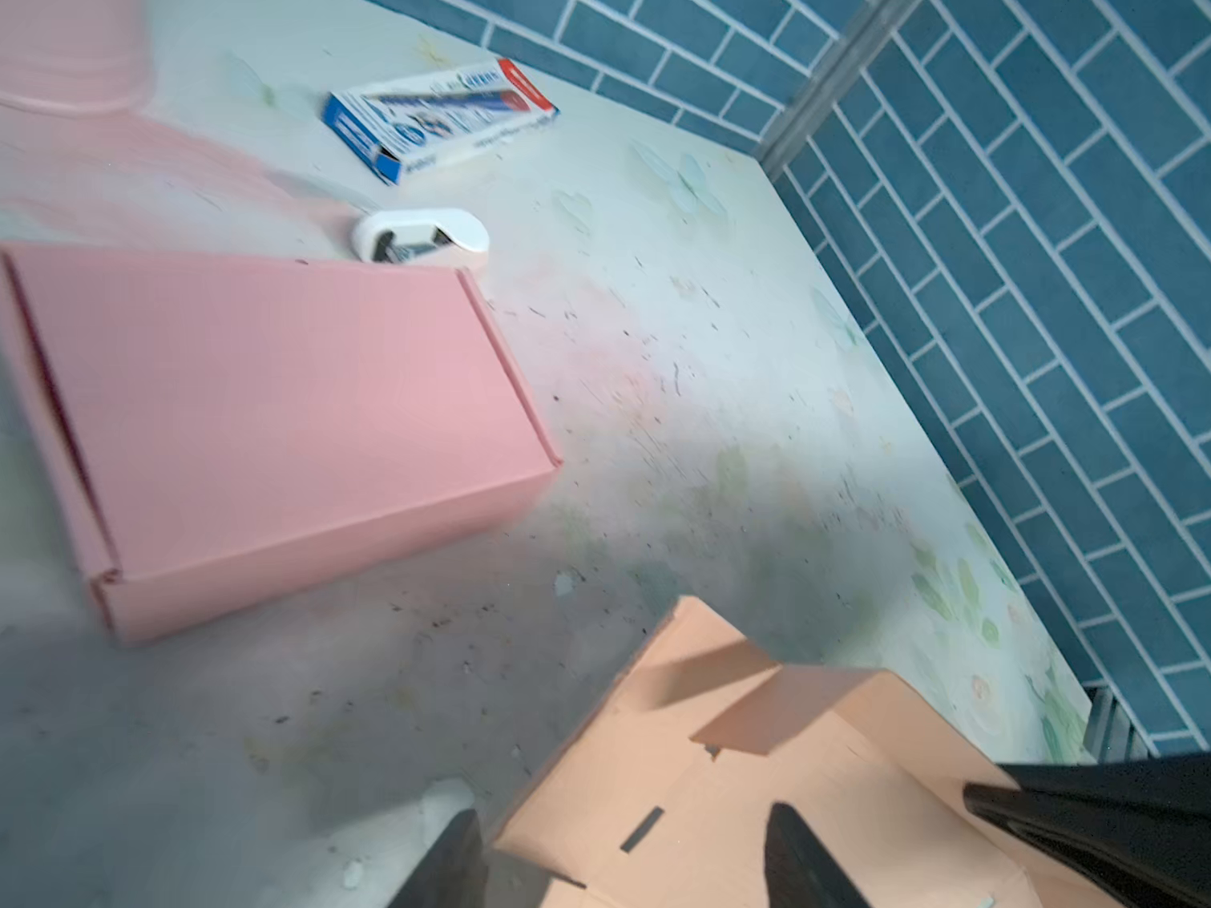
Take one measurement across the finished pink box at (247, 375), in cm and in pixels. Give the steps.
Actual size ~ 15.6 cm
Endpoints: (38, 444), (481, 298)
Apparent size = sqrt((481 - 38)**2 + (444 - 298)**2) = 466 px
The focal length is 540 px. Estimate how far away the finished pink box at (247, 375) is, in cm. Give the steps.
Distance from the camera = focal length * actual size / apparent size = 540 * 15.6 / 466 = 18.1 cm
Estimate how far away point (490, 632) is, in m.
0.229
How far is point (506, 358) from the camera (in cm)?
24.1
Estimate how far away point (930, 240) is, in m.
0.648
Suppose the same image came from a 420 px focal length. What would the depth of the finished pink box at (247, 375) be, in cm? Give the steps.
Distance from the camera = focal length * actual size / apparent size = 420 * 15.6 / 466 = 14.1 cm
